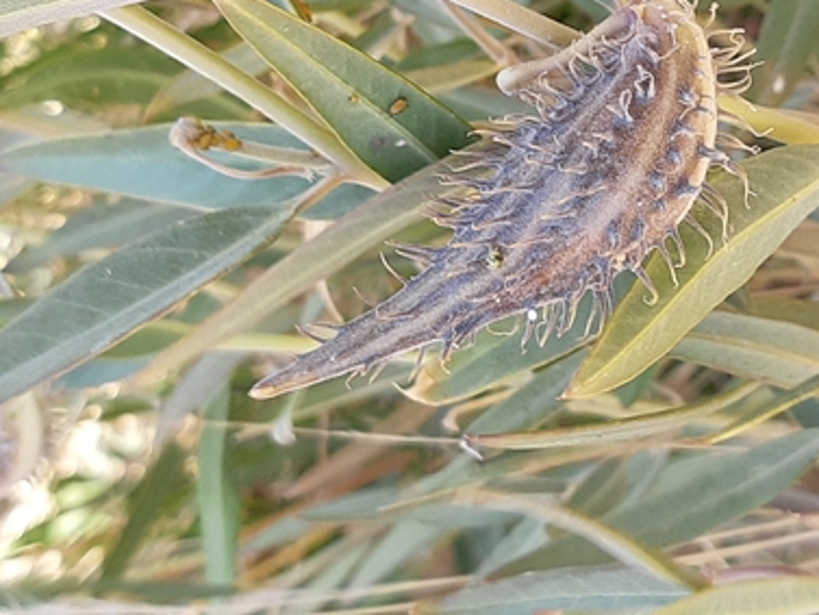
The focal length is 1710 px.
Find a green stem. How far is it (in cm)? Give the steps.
Location: (244, 90)
Opposite edges: (107, 11), (385, 183)
Apparent span = sqrt((385 - 107)^2 + (183 - 11)^2) = 327 px
Real span: about 3.6 cm
Distance = focal length * real span / apparent span = 1710 * 3.6 / 327 = 18.8 cm
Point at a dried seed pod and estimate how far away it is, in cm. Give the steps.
Location: (555, 190)
Opposite edges: (250, 394), (707, 46)
Apparent span = sqrt((707 - 250)^2 + (394 - 46)^2) = 574 px
Real span: about 5.8 cm
Distance = focal length * real span / apparent span = 1710 * 5.8 / 574 = 17.3 cm
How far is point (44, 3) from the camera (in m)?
0.159
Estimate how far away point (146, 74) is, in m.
0.276
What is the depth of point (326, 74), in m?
0.188
